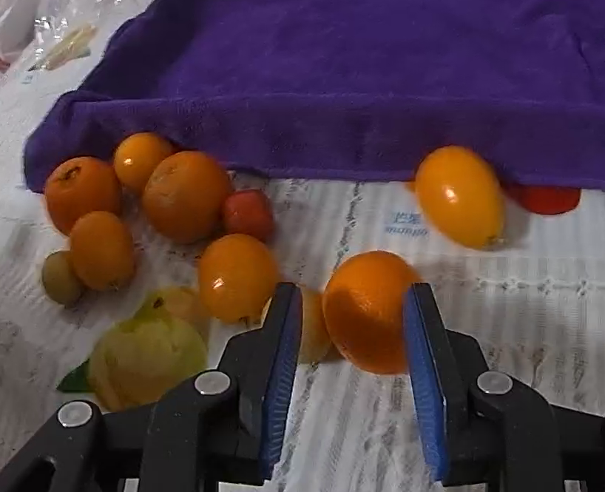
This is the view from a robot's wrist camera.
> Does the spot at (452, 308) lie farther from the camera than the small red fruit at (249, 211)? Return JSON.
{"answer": false}
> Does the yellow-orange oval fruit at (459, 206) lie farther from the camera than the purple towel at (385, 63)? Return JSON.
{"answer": false}
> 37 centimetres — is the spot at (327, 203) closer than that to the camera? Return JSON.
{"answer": true}
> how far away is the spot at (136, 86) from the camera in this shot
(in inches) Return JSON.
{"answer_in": 10.6}
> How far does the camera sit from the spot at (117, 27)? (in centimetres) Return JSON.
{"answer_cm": 36.7}
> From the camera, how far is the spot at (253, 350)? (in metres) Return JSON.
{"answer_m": 0.094}
